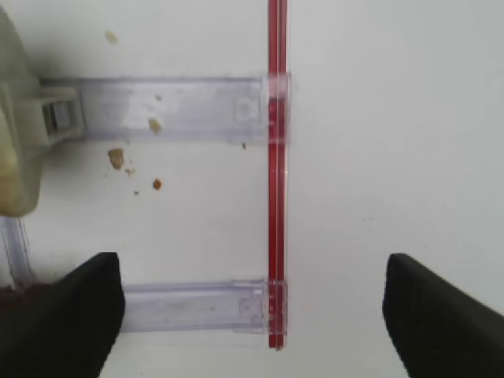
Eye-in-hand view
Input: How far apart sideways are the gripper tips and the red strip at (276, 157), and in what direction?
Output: right by 0.6in
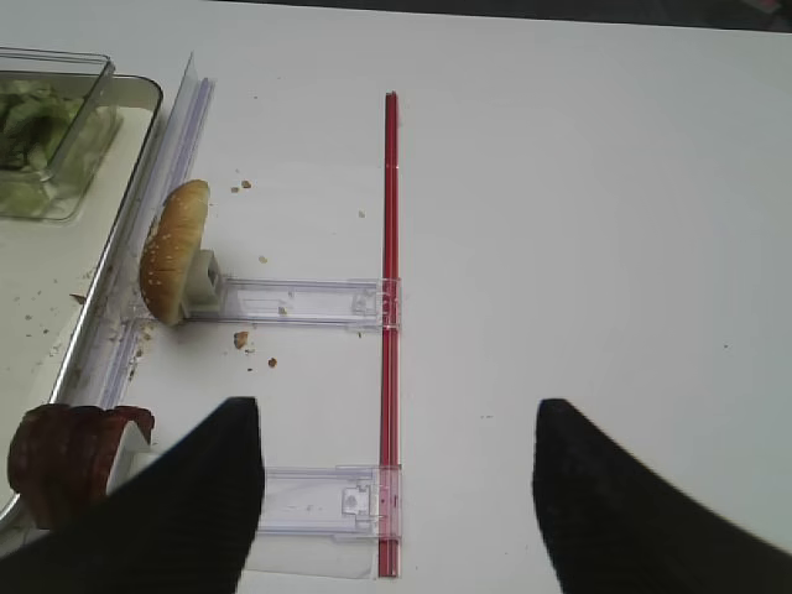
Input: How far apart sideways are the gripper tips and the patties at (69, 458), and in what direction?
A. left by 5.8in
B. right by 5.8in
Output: A
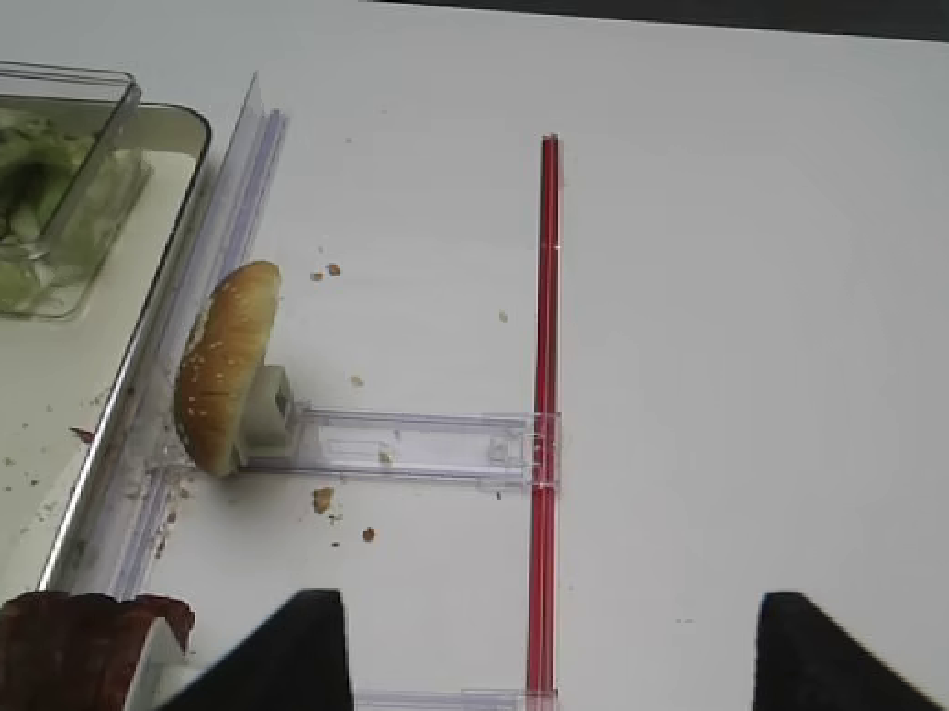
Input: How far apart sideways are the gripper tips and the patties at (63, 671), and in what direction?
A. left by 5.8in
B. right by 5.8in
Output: A
